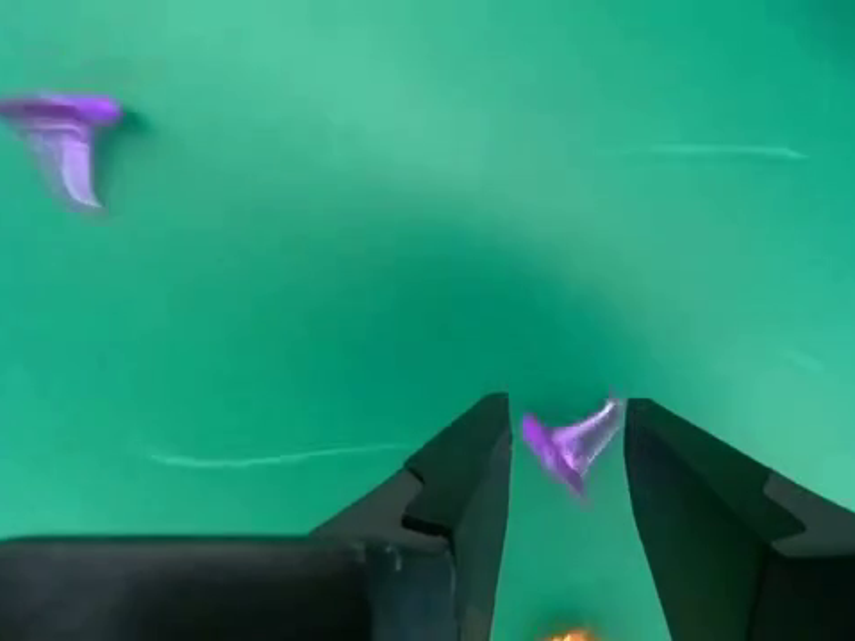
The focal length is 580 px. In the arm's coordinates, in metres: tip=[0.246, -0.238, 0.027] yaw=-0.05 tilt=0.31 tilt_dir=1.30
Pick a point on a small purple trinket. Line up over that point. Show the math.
Small purple trinket: at (58, 122)
Where the gripper would land: (562, 404)
Offset right in the image ≈ -0.097 m
Offset up in the image ≈ 0.056 m
Image right, in the arm's axes = (cos(yaw), sin(yaw)) = (cos(-0.05), sin(-0.05)) = (0.999, -0.050)
Image up, in the arm's axes = (-sin(yaw), cos(yaw)) = (0.050, 0.999)
Move = offset right × image right + offset up × image up = -0.097 × (0.999, -0.050) + 0.056 × (0.050, 0.999) = (-0.094, 0.061) m
New position = tip + move = (0.246, -0.238) + (-0.094, 0.061) = (0.152, -0.177) m
Distance to move = √((-0.094)² + 0.061²) = 0.112 m
Lined up already (within 0.02 m)? 0.112 ≥ 0.02, so no
